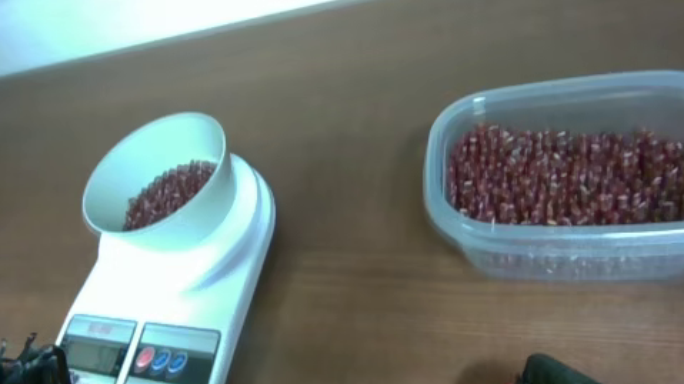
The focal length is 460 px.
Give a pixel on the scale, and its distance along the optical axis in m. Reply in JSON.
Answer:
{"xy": [153, 364], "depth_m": 0.307}

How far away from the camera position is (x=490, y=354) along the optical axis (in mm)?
278

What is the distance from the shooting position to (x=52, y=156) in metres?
0.559

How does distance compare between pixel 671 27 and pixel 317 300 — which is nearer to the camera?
pixel 317 300

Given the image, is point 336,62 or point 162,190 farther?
point 336,62

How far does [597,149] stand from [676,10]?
8.80 inches

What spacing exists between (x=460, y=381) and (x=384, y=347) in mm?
49

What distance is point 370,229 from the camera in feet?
1.179

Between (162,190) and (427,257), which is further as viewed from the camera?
(162,190)

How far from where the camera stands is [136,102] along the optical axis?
1.931 feet

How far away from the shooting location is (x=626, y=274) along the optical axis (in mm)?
274

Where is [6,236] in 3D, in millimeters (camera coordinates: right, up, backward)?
(-370, -49, -476)

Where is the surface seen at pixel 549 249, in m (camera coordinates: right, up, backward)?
(0.103, -0.029, -0.241)

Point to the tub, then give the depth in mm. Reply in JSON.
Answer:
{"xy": [589, 251], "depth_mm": 236}

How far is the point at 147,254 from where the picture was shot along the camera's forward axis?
343mm

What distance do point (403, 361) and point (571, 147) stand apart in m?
0.171

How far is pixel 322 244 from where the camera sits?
1.184 ft

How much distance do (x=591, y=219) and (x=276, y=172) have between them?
0.843ft

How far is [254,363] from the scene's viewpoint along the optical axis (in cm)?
31.0
